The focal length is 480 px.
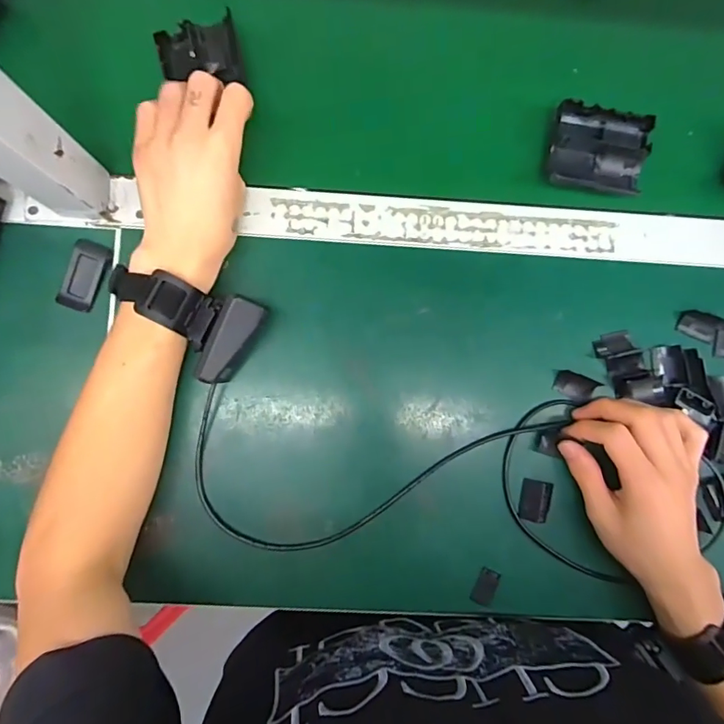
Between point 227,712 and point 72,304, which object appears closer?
point 227,712

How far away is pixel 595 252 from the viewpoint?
0.40 meters

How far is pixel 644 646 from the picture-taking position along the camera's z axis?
36.7 cm

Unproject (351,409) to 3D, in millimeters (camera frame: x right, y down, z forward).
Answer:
(-8, 39, 392)

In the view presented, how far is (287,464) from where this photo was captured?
38.5 centimetres

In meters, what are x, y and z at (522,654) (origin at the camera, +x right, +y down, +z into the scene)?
(0.106, 0.194, 0.316)

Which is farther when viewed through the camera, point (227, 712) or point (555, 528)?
point (555, 528)

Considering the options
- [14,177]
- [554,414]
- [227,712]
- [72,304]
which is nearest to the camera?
[227,712]

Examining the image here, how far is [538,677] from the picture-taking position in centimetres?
29.3

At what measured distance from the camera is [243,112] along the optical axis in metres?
0.34

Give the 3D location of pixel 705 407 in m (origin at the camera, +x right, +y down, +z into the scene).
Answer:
(0.276, 0.037, 0.383)

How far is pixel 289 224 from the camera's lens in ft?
1.30

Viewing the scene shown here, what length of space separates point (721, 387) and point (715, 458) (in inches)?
2.27

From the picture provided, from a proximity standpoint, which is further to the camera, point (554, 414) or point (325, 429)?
point (554, 414)

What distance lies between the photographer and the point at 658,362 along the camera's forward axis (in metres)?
0.39

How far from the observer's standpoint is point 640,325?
417mm

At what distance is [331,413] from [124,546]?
6.87 inches

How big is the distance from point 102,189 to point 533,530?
44.0 centimetres

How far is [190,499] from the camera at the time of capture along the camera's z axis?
38.0 centimetres

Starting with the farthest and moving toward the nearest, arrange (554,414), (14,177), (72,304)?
(554,414), (72,304), (14,177)

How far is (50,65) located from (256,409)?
0.34 meters

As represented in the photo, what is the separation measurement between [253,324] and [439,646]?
0.27m

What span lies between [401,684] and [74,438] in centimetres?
25.9
